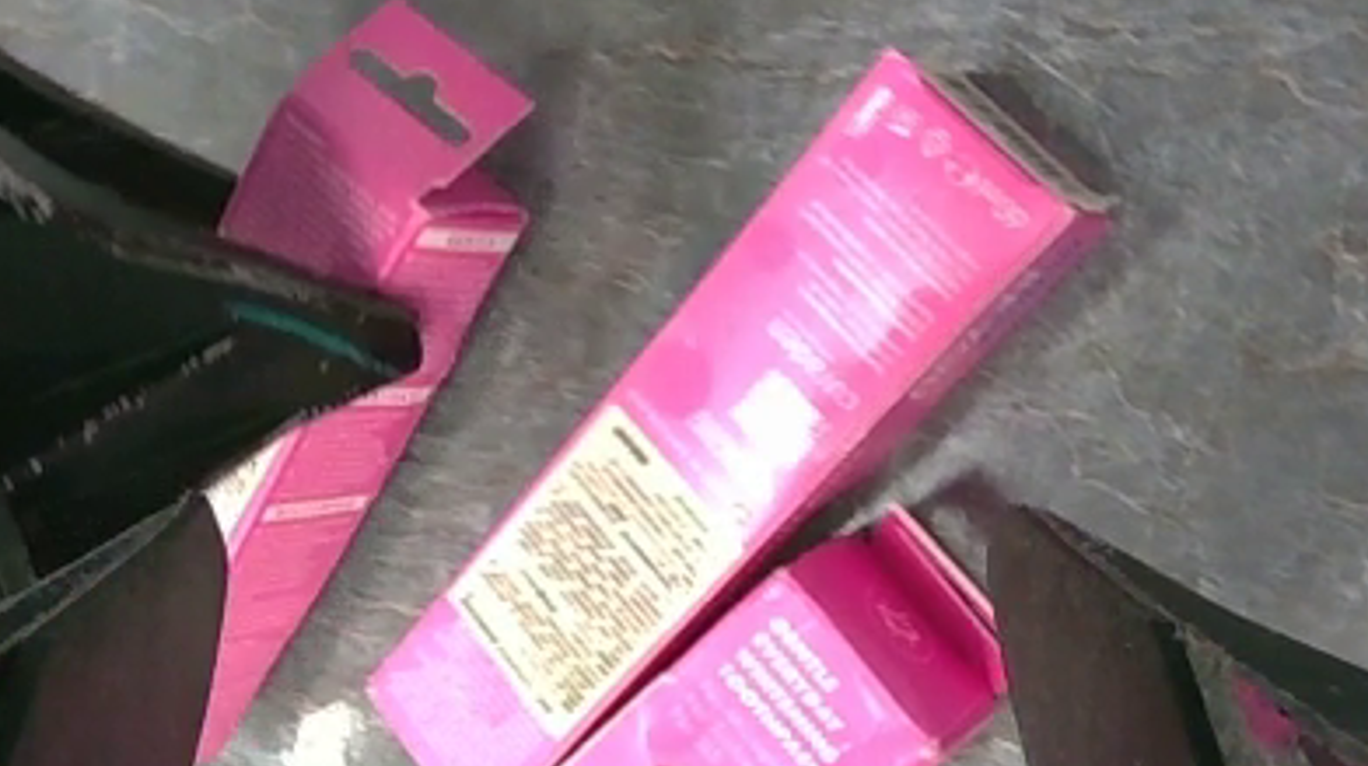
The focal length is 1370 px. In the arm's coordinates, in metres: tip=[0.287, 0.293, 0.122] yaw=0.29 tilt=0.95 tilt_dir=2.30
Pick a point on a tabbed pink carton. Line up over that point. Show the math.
Tabbed pink carton: pixel (362, 190)
Where the gripper would land: (878, 461)
Gap right in the picture ≈ -0.087 m
Gap up in the picture ≈ 0.046 m
Picture right, in the arm's axes = (cos(yaw), sin(yaw)) = (cos(0.29), sin(0.29)) = (0.958, 0.286)
Picture up, in the arm's axes = (-sin(yaw), cos(yaw)) = (-0.286, 0.958)
Move = gap right · picture right + gap up · picture up = -0.087 · (0.958, 0.286) + 0.046 · (-0.286, 0.958) = (-0.097, 0.019) m
Goal = tip + move = (0.287, 0.293) + (-0.097, 0.019) = (0.190, 0.312) m
Length of the move = √((-0.097)² + 0.019²) = 0.099 m
Lined up already (within 0.02 m)? 0.099 ≥ 0.02, so no
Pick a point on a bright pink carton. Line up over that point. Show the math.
Bright pink carton: pixel (834, 683)
Where the gripper would land: (878, 461)
Gap right in the picture ≈ -0.005 m
Gap up in the picture ≈ -0.036 m
Picture right, in the arm's axes = (cos(yaw), sin(yaw)) = (cos(0.29), sin(0.29)) = (0.958, 0.286)
Picture up, in the arm's axes = (-sin(yaw), cos(yaw)) = (-0.286, 0.958)
Move = gap right · picture right + gap up · picture up = -0.005 · (0.958, 0.286) + (-0.036) · (-0.286, 0.958) = (0.006, -0.036) m
Goal = tip + move = (0.287, 0.293) + (0.006, -0.036) = (0.293, 0.257) m
Length of the move = √(0.006² + (-0.036)²) = 0.036 m
Lined up already (within 0.02 m)? 0.036 ≥ 0.02, so no
